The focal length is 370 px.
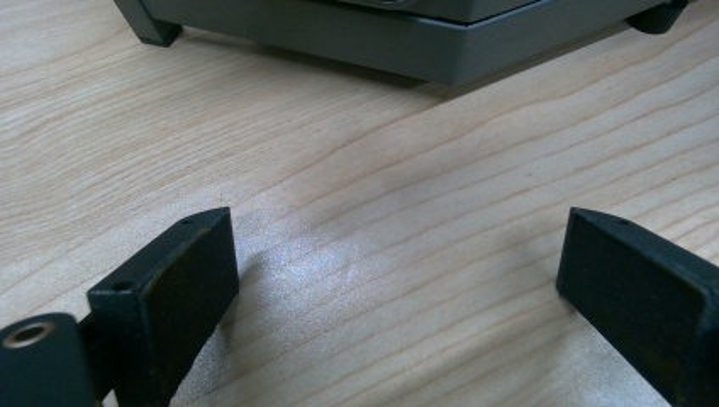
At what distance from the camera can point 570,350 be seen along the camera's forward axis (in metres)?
0.120

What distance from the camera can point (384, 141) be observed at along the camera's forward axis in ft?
0.531

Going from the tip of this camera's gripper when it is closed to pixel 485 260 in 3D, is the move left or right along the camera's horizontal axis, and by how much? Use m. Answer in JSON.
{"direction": "right", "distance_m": 0.037}

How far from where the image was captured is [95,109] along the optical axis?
6.83 inches

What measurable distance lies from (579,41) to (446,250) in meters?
0.142

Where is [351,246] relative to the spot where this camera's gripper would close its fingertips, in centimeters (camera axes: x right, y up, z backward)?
(-1.3, -0.9, -2.5)

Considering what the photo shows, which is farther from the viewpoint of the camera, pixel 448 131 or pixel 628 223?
pixel 448 131

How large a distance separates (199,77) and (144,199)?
0.070 meters

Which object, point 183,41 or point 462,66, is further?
point 183,41

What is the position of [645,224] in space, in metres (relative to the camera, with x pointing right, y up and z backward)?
(0.110, -0.008, -0.141)

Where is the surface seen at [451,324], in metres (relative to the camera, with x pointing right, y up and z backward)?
(0.031, -0.041, -0.125)

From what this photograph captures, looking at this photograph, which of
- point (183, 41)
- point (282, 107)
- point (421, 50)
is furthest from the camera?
point (183, 41)

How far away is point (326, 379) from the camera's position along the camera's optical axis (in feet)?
0.384

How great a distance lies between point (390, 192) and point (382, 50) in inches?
2.39

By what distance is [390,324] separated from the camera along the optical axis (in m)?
0.125

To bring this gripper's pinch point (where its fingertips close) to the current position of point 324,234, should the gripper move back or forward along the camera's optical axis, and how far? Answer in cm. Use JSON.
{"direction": "forward", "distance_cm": 2.8}

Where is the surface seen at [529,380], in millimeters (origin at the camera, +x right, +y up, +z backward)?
(54, -56, -116)

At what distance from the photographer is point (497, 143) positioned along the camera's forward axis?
0.161 m

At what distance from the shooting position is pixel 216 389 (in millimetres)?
116

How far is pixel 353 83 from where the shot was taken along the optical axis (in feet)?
0.587

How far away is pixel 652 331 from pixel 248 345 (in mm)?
109

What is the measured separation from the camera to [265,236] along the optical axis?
0.463ft

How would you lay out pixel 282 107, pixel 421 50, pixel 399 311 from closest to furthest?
1. pixel 399 311
2. pixel 421 50
3. pixel 282 107

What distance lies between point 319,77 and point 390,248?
96 millimetres

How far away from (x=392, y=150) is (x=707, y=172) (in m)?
0.131

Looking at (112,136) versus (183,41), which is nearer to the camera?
(112,136)

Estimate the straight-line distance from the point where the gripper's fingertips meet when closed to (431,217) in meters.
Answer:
0.036
